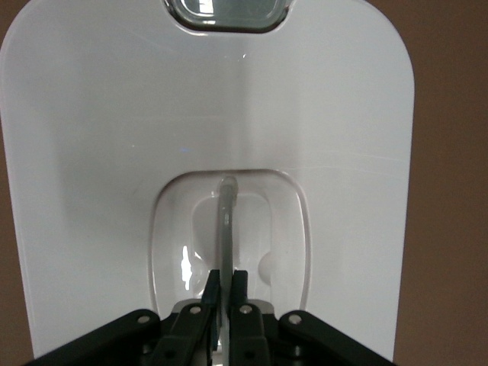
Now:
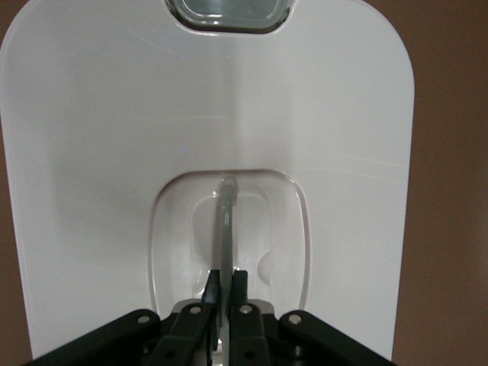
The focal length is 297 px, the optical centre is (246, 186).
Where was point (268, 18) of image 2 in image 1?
moved
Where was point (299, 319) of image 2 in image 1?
on the gripper
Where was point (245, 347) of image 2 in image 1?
on the gripper
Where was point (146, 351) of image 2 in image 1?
on the gripper
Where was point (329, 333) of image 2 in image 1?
on the gripper
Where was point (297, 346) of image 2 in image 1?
on the gripper
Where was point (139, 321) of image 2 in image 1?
on the gripper
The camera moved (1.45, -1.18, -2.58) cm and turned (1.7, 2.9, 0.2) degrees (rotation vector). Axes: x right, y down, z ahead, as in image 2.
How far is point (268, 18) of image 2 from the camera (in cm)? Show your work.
Same point in image 1: it moved, so can't triangulate
Depth by eye ≈ 18.9 cm
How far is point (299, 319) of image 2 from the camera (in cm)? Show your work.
Same point in image 1: it moves with the camera, so can't triangulate
Depth by eye ≈ 11.0 cm
